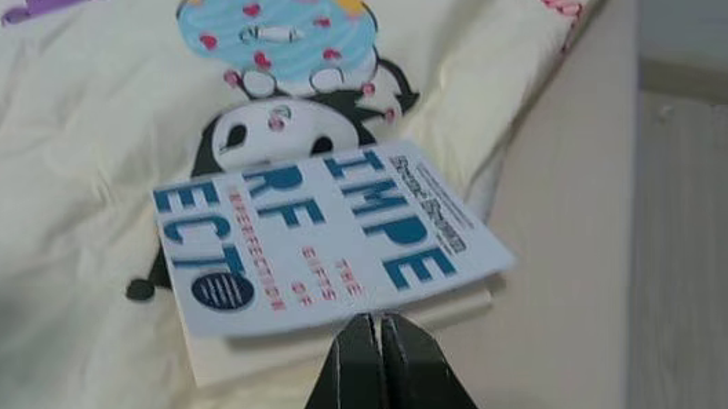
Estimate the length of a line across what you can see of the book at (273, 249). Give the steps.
Physical size ≈ 19.4 cm
Endpoints: (168, 272), (467, 207)
Size in pixels = sqrt((467 - 168)^2 + (272 - 207)^2) = 306 px
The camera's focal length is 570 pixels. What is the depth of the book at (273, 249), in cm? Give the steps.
Distance = focal length * physical size / size in pixels = 570 * 19.4 / 306 = 36.1 cm
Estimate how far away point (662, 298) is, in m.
0.829
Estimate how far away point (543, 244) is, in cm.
41.3
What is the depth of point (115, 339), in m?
0.324
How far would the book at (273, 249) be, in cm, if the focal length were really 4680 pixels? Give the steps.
Distance = focal length * physical size / size in pixels = 4680 * 19.4 / 306 = 296.7 cm
